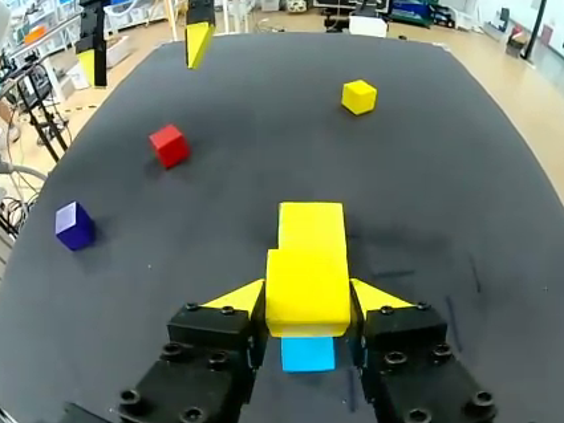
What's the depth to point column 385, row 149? The depth of point column 385, row 149 is 11.1 inches.
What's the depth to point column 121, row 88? The depth of point column 121, row 88 is 16.3 inches.
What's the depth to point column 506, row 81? The depth of point column 506, row 81 is 75.6 inches.
